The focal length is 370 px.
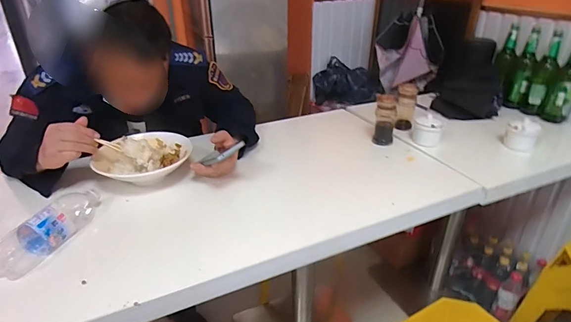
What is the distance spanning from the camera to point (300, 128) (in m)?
1.220

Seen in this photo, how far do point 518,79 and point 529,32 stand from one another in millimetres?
166

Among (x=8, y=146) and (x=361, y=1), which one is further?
(x=361, y=1)

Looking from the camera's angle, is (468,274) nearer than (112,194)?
No

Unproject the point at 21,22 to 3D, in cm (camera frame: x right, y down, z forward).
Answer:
(-133.4, -69.7, 186.6)

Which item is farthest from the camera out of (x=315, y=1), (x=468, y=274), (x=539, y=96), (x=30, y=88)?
(x=315, y=1)

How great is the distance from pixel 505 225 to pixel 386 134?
684 mm

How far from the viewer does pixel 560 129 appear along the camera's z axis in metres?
1.245

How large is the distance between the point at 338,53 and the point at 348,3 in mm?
268

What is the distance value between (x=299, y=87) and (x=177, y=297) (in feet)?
5.371

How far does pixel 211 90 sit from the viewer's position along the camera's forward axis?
1151mm

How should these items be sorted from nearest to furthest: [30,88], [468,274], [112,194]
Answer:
[112,194], [30,88], [468,274]

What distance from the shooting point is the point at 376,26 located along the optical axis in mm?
2126

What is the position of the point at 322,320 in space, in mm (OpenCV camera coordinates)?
(163, 704, 1638)

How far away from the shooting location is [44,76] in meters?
0.965

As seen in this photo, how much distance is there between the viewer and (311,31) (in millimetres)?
1945

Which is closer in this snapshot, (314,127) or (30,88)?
(30,88)

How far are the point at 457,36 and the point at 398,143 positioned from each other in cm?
83.0

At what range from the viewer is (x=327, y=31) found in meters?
2.005

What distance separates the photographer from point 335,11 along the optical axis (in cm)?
198.8

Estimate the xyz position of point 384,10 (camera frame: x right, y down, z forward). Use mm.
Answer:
(556, -849, 2086)

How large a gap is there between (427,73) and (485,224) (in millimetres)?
732

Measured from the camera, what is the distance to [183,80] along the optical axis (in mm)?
1115
